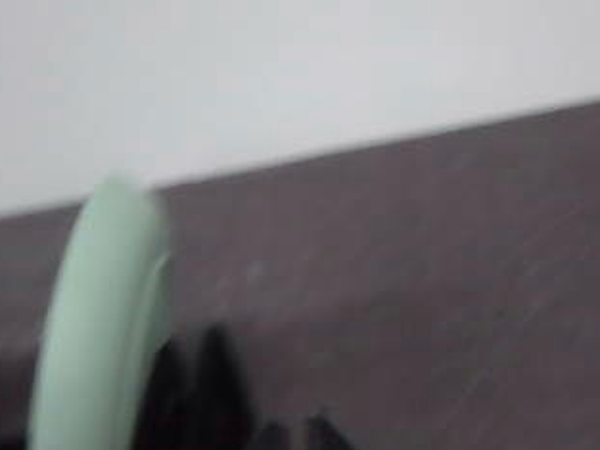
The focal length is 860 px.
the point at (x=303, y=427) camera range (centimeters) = 50.1
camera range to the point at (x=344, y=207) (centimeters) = 71.2
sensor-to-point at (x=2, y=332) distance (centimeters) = 66.4
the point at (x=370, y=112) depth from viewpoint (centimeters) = 79.3
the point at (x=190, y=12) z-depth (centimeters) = 75.0
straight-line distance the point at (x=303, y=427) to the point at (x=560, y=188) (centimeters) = 29.5
